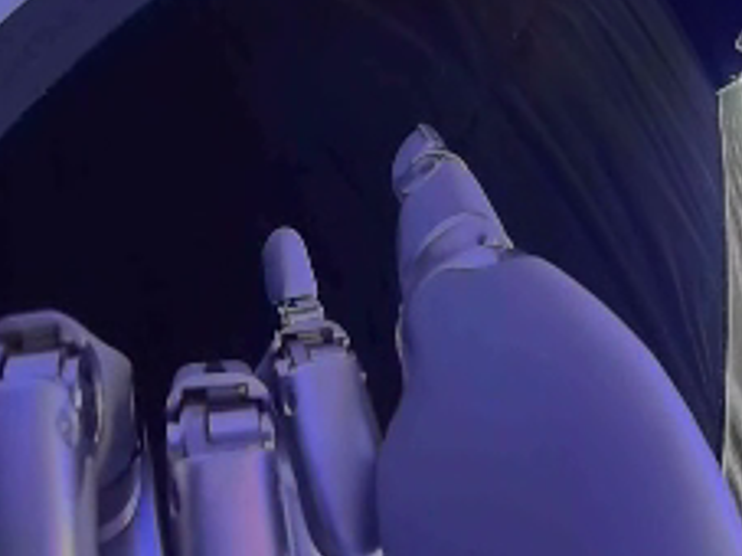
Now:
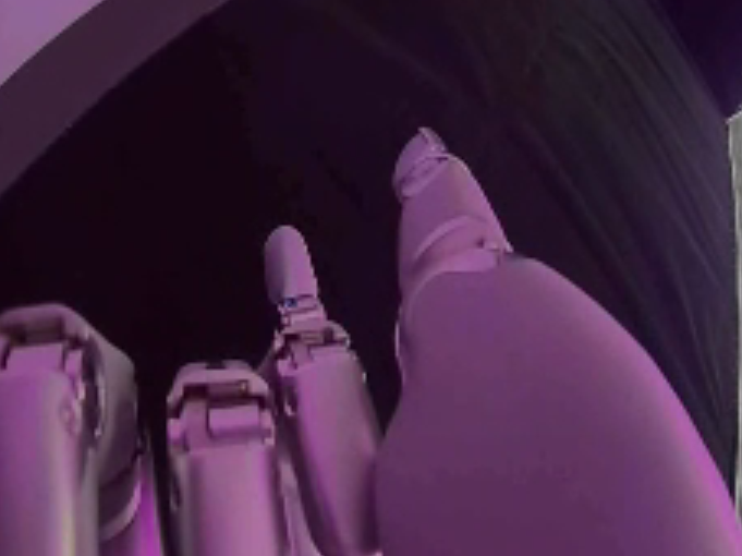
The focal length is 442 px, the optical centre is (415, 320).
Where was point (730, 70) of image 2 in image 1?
[721, 42]
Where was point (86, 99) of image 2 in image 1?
[62, 63]
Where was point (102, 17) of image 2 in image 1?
out of view
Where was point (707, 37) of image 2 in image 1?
[698, 8]
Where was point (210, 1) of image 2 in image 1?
out of view
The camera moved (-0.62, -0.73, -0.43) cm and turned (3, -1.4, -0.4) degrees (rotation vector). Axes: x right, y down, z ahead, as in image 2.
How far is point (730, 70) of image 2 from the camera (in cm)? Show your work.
Same point in image 1: (721, 42)
Lens distortion: too large to triangulate
Depth by eye: about 248.6 cm
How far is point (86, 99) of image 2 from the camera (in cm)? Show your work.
Same point in image 1: (62, 63)
Lens distortion: too large to triangulate
Depth by eye: about 23.5 cm
